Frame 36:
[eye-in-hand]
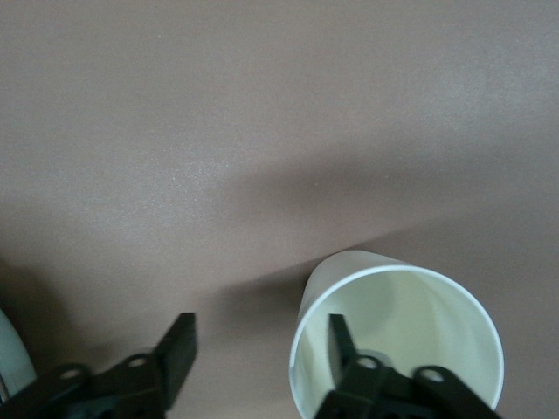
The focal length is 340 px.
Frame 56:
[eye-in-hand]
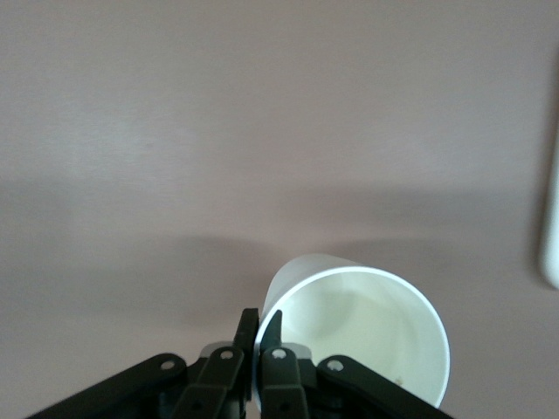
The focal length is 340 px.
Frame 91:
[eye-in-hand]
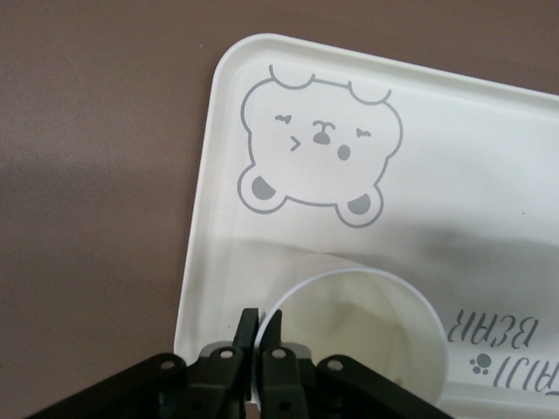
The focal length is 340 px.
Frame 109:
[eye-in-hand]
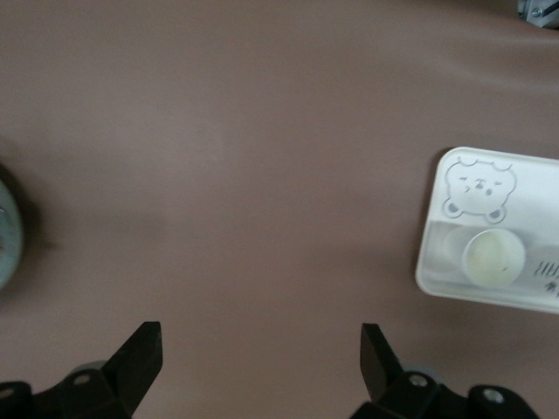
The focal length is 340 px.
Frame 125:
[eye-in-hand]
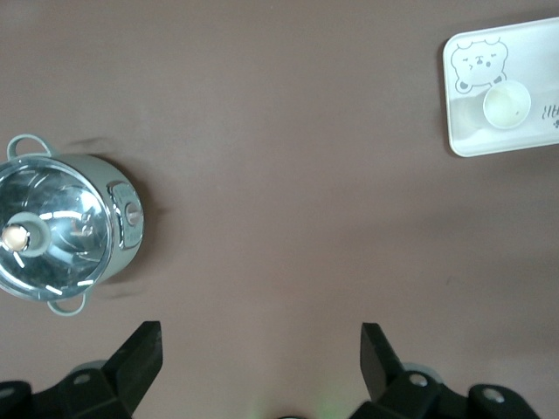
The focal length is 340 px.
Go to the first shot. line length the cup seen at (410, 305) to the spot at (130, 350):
17cm.
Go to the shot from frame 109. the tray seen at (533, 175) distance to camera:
48cm.
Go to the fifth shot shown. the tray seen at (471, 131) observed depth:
63cm.
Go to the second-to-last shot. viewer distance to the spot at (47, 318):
54cm.
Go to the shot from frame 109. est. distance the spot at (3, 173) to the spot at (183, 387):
44cm.
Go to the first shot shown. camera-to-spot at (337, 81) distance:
19cm.
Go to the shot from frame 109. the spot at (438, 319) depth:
52cm.
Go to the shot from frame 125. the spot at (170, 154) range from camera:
66cm.
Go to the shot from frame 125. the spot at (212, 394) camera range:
73cm.
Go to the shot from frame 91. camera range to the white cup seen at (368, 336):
19cm.
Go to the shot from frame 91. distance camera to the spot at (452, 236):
23cm.
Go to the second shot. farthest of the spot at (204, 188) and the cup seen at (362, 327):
The spot at (204, 188).
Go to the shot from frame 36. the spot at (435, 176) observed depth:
20cm.
